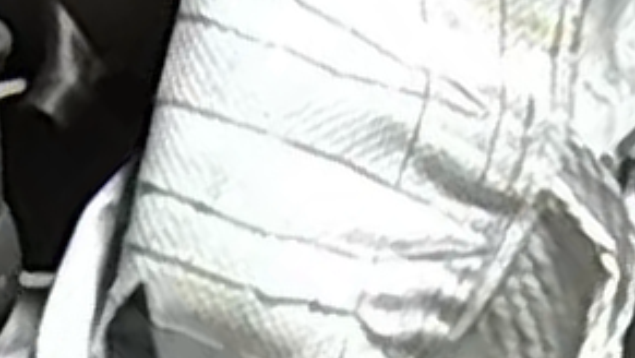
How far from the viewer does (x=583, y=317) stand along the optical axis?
442mm

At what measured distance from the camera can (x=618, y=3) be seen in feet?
1.64

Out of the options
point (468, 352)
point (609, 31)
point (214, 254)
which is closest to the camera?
point (214, 254)

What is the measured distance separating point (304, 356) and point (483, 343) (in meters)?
0.07

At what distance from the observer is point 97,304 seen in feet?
1.32

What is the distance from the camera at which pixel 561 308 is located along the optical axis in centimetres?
44.2

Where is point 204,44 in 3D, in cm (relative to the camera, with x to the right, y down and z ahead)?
(-2.8, -3.3, 39.1)

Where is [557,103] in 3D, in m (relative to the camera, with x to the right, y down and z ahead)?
(0.061, -0.019, 0.419)

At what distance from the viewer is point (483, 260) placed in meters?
0.42

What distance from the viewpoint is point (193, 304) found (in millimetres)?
390

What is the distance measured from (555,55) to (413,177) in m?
0.05

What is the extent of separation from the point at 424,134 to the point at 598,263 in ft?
0.20

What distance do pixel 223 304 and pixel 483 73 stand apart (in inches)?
3.52

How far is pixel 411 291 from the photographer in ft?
1.35

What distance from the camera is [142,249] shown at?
1.280 ft

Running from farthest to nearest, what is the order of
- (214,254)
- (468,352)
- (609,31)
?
(609,31) → (468,352) → (214,254)

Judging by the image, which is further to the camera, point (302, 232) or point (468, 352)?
point (468, 352)

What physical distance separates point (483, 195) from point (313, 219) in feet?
0.16

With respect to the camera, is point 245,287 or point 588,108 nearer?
point 245,287

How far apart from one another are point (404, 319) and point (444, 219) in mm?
28

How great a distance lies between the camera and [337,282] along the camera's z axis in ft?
1.31

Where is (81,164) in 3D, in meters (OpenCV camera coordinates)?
(-0.079, -0.005, 0.536)

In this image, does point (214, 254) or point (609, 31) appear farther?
point (609, 31)
